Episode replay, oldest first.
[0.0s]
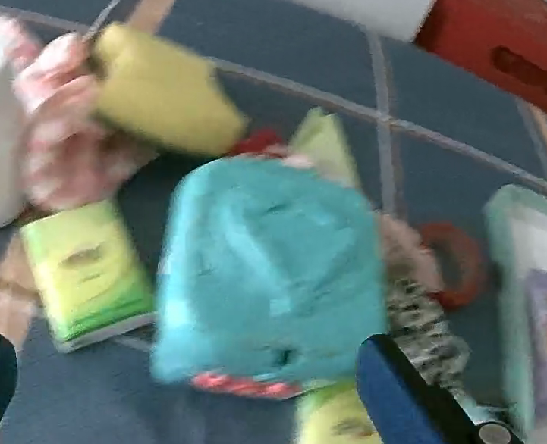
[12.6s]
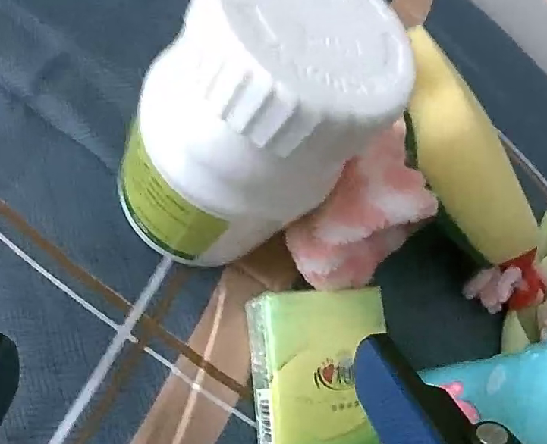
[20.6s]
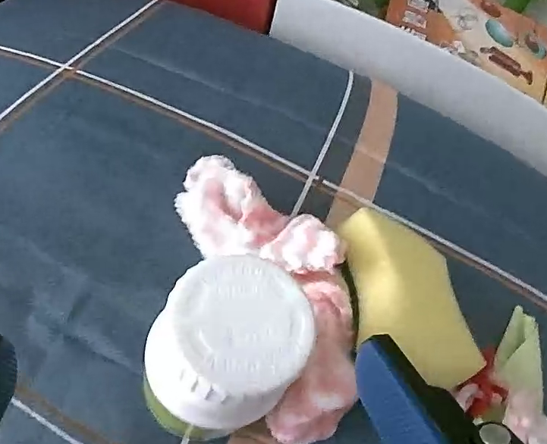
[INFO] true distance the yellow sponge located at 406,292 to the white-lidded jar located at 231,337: 105 mm
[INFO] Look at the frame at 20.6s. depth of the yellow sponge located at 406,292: 214 mm
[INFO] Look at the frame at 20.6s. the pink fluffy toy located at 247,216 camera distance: 245 mm
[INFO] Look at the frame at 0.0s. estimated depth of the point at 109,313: 191 mm
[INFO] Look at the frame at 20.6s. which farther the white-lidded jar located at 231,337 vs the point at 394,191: the point at 394,191
